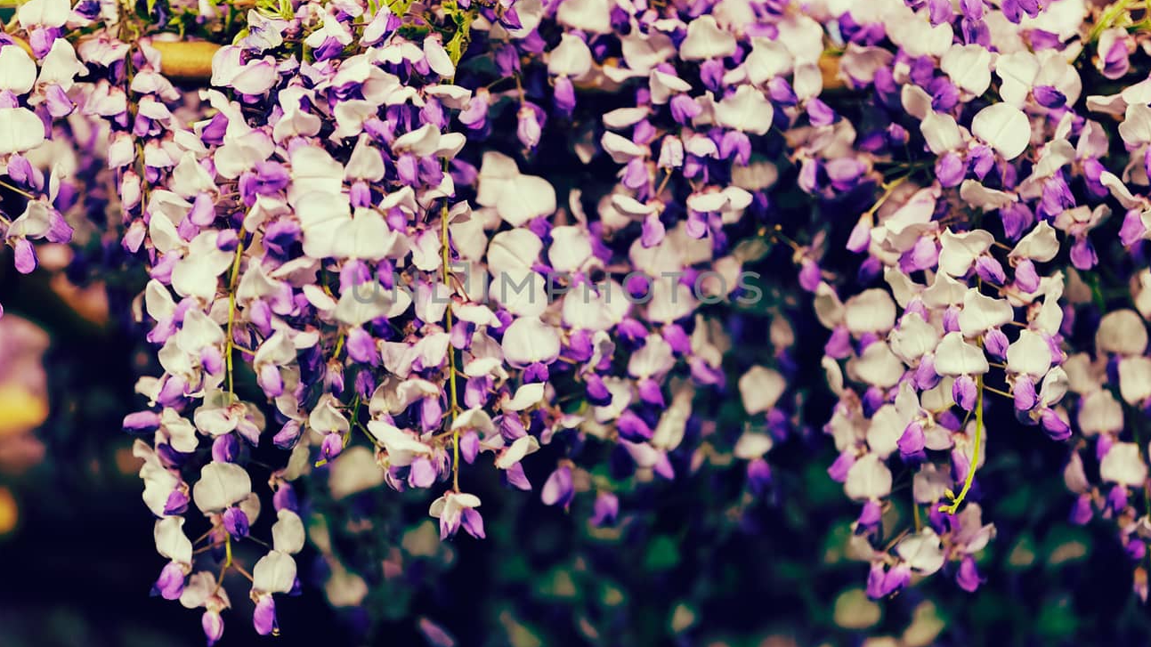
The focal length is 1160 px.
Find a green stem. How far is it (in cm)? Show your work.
Position in the image: (977, 451)
Endpoints: (952, 513), (983, 377)
Apparent size = √((983 − 952)² + (513 − 377)²) = 139 px
True size ≈ 5.5 cm
Distance = focal length × true size ÷ apparent size = 1160 × 5.5 ÷ 139 = 45.9 cm
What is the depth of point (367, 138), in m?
0.437
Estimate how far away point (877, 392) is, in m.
0.490
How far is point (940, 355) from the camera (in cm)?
45.6
